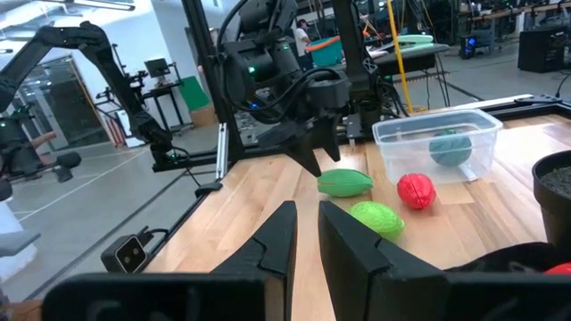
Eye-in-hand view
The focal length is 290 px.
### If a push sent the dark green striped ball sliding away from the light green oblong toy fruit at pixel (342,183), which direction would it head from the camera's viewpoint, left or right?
right

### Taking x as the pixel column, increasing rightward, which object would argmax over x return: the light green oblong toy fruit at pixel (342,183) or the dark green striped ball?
the dark green striped ball

